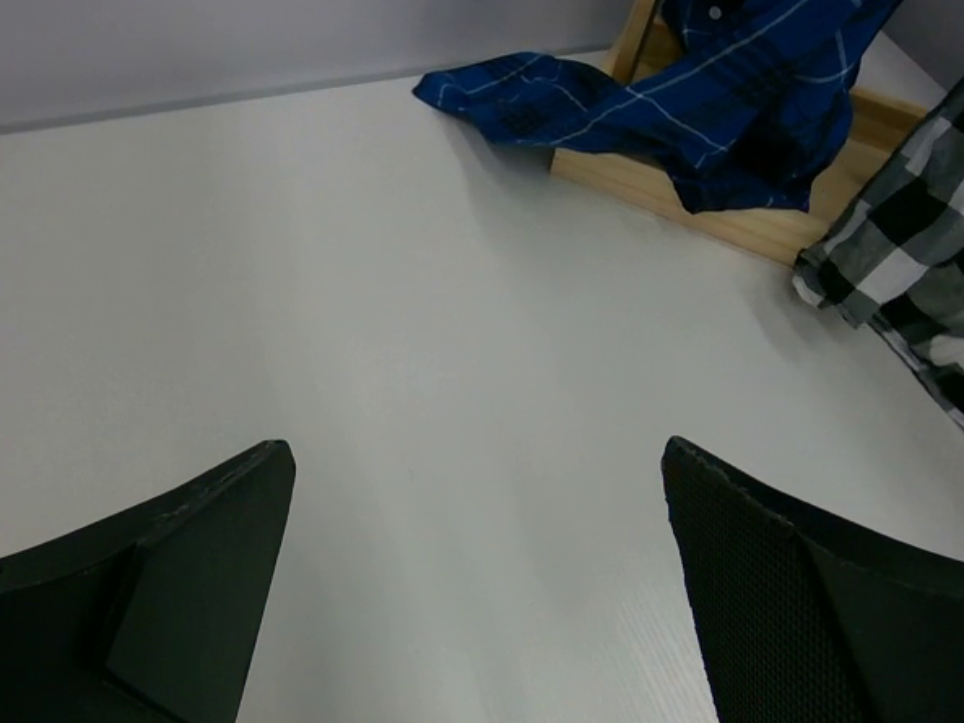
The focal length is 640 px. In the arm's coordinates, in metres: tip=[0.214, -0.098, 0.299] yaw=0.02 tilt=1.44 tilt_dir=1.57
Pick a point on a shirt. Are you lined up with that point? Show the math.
Shirt: at (745, 119)
Going straight down, the gripper lands at: (431, 651)
Error right in the picture ≈ 0.208 m
Error up in the picture ≈ 0.331 m
Picture right, in the arm's axes = (cos(yaw), sin(yaw)) = (cos(0.02), sin(0.02)) = (1.000, 0.020)
Picture up, in the arm's axes = (-sin(yaw), cos(yaw)) = (-0.020, 1.000)
Move = error right × picture right + error up × picture up = 0.208 × (1.000, 0.020) + 0.331 × (-0.020, 1.000) = (0.201, 0.335) m
Target = tip + move = (0.214, -0.098) + (0.201, 0.335) = (0.415, 0.237) m
Distance to move = √(0.201² + 0.335²) = 0.391 m
Lined up (within 0.02 m)? 0.391 ≥ 0.02, so no
